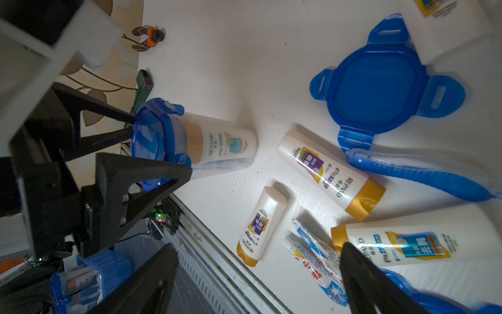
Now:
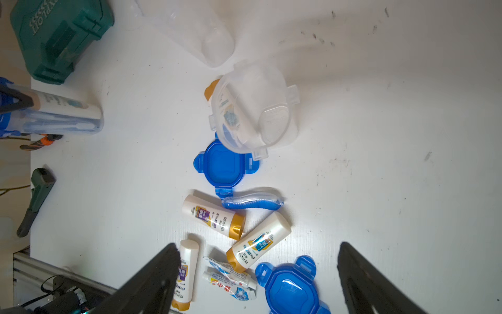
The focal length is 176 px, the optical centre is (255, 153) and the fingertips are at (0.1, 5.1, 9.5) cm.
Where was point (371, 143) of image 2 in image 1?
out of view
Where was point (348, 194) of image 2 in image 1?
out of view
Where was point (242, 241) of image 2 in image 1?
[370, 226]
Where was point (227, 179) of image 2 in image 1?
[369, 120]
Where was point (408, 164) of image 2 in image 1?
out of view
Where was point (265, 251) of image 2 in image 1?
[418, 262]
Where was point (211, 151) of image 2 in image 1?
[351, 67]
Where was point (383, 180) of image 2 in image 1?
out of view
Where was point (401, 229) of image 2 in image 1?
out of view
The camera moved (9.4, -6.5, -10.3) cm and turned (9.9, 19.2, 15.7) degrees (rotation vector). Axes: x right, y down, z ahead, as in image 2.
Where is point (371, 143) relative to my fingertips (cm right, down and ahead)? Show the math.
In image 1: out of view, so can't triangulate
Depth ≈ 26.0 cm
Right of the camera = (x - centre x) · depth / focal length = (371 - 255) · 26.0 / 176 = 17.1 cm
Down from the camera = (y - centre y) · depth / focal length = (143 - 153) · 26.0 / 176 = -1.5 cm
Offset = (right, down, depth) - fingertips = (17.1, -1.5, 26.0) - (0.1, 5.1, 9.5) = (17.0, -6.6, 16.5) cm
Between the fingers? no
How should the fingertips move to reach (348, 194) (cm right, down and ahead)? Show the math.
In image 1: out of view, so can't triangulate
Depth ≈ 26.8 cm
Right of the camera ≈ 14.3 cm
Down from the camera ≈ 5.9 cm
Offset = (right, down, depth) - fingertips = (14.3, 5.9, 26.8) - (0.1, 5.1, 9.5) = (14.2, 0.8, 17.3) cm
Between the fingers? no
